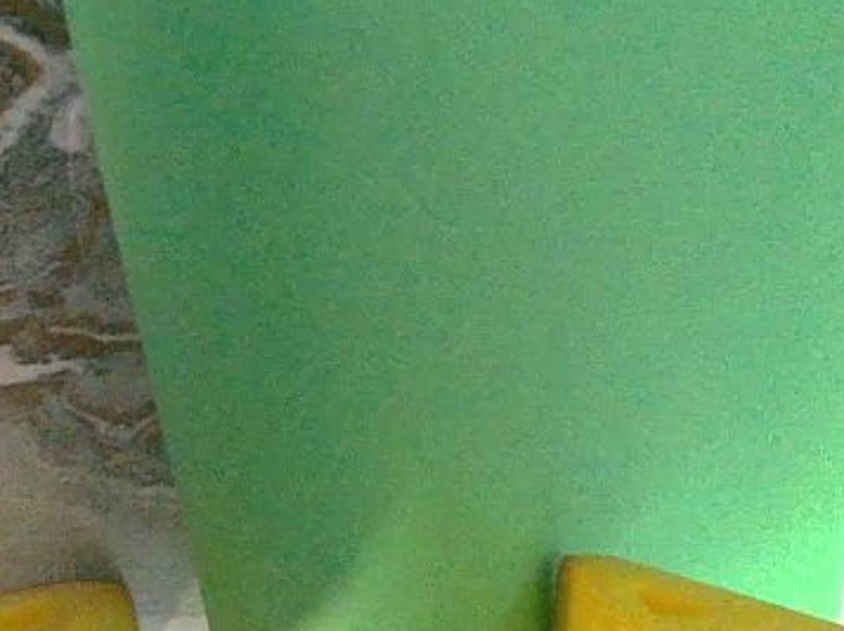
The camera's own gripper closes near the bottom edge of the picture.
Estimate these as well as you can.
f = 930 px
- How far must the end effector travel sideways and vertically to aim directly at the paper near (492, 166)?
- 15 millimetres right, then 43 millimetres up
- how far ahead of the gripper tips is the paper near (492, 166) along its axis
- Approx. 12 millimetres
